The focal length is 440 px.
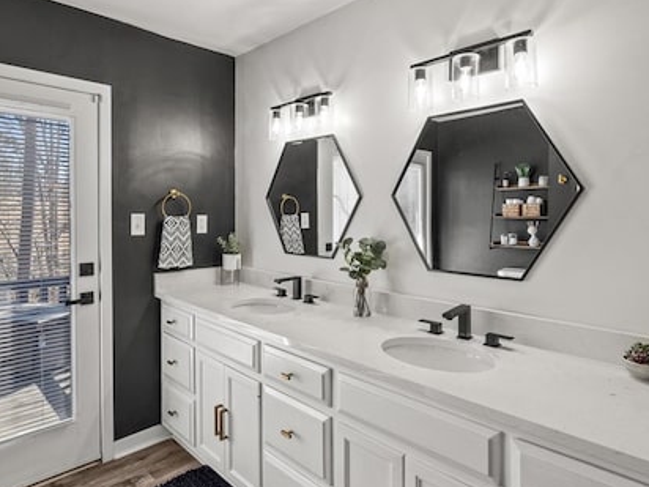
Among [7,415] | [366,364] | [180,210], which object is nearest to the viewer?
[366,364]

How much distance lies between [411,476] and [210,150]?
2.26 m

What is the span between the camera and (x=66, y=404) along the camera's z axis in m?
2.36

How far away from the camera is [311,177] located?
99.8 inches

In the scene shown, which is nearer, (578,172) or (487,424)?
(487,424)

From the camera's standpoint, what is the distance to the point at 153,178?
8.65 feet

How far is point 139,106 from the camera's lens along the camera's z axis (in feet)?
8.39

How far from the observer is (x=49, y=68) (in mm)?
2226

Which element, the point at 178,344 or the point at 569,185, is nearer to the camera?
the point at 569,185

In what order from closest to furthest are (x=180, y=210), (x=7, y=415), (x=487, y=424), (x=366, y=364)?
(x=487, y=424), (x=366, y=364), (x=7, y=415), (x=180, y=210)

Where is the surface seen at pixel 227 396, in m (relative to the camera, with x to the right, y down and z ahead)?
(-0.46, 0.72, 2.12)

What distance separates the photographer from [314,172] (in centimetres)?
251

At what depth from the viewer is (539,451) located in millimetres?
1099

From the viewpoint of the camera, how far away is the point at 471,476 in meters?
1.23

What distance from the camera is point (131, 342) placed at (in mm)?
2601

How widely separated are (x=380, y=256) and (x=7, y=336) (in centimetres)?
184

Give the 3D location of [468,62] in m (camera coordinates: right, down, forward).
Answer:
(0.57, -0.72, 1.74)

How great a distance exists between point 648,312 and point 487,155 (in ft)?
2.53

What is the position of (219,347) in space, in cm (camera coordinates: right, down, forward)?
(-51, 50, 215)

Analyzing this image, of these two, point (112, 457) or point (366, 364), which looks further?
point (112, 457)

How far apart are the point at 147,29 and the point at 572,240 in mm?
2507

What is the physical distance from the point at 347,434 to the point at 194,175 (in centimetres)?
190

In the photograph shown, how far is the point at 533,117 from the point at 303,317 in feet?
4.14
